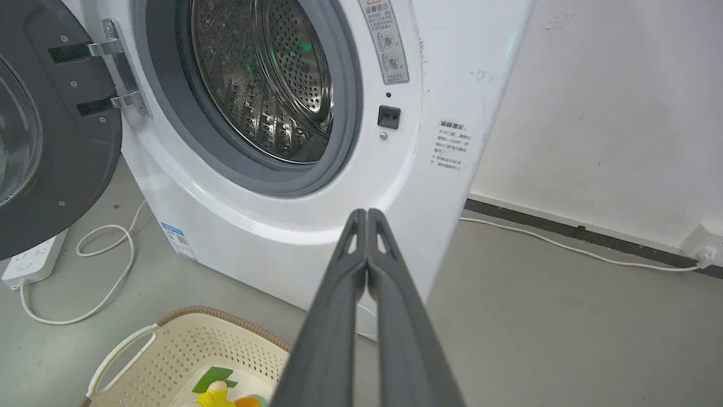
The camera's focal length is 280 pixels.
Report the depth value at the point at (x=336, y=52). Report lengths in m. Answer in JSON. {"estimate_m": 0.280}
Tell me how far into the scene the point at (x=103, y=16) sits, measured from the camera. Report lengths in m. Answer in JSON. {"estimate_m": 0.348}
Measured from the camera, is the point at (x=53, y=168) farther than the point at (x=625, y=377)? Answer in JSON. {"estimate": false}
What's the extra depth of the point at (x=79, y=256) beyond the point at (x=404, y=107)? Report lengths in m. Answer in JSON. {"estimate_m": 0.450}
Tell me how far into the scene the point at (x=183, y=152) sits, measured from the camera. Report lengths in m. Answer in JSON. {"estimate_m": 0.453}
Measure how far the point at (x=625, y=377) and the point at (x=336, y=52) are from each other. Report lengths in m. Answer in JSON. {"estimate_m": 0.779}
